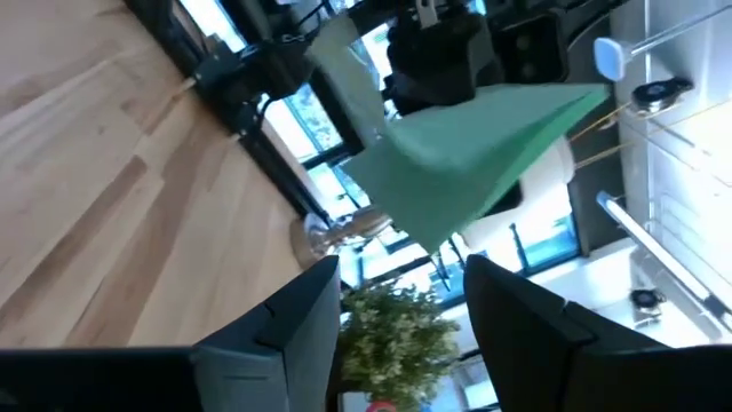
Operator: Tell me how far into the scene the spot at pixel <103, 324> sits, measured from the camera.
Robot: about 0.29 metres
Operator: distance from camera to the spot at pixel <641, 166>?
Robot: about 3.71 metres
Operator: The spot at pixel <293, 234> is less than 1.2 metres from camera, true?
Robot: yes
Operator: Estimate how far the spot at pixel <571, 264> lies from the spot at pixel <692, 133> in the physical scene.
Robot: about 1.87 metres
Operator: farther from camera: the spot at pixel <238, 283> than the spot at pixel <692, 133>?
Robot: no
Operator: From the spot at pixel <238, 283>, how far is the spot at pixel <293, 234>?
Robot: about 0.21 metres
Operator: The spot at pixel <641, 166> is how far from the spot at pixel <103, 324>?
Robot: about 4.53 metres
